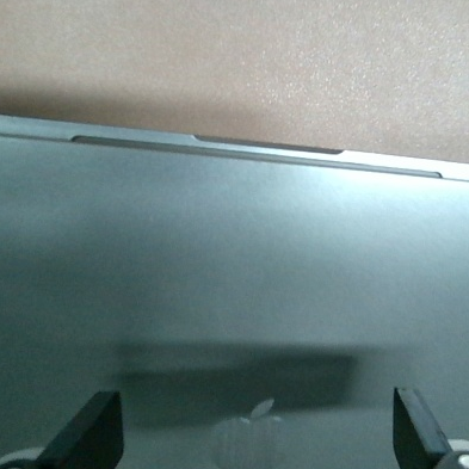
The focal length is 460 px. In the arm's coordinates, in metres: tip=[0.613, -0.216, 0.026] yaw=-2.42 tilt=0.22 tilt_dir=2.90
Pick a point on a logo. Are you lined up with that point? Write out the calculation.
Logo: at (252, 440)
Going straight down, the gripper lands at: (257, 378)
Offset right in the image ≈ -0.004 m
Offset up in the image ≈ -0.029 m
Image right, in the arm's axes = (cos(yaw), sin(yaw)) = (cos(-2.42), sin(-2.42)) = (-0.751, -0.661)
Image up, in the arm's axes = (-sin(yaw), cos(yaw)) = (0.661, -0.751)
Move = offset right × image right + offset up × image up = -0.004 × (-0.751, -0.661) + (-0.029) × (0.661, -0.751) = (-0.016, 0.024) m
New position = tip + move = (0.613, -0.216) + (-0.016, 0.024) = (0.597, -0.192) m
Length of the move = √((-0.016)² + 0.024²) = 0.029 m
Lined up (within 0.02 m)? 0.029 ≥ 0.02, so no
